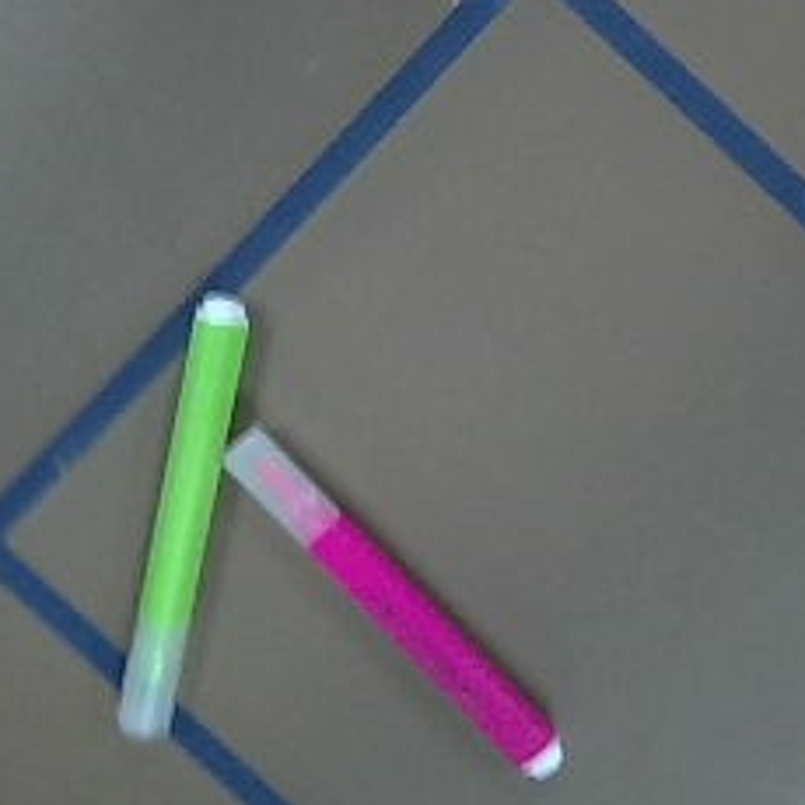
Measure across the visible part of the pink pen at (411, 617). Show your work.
Real size: about 13.5 cm
Opposite edges: (238, 440), (558, 768)
Size in pixels = sqrt((558 - 238)^2 + (768 - 440)^2) = 458 px
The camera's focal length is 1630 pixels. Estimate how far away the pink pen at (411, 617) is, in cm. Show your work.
Depth = focal length * real size / size in pixels = 1630 * 13.5 / 458 = 48.0 cm
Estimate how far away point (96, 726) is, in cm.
49.3
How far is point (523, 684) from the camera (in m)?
0.48
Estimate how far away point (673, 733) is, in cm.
47.9
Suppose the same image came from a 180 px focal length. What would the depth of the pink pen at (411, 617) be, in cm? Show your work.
Depth = focal length * real size / size in pixels = 180 * 13.5 / 458 = 5.3 cm
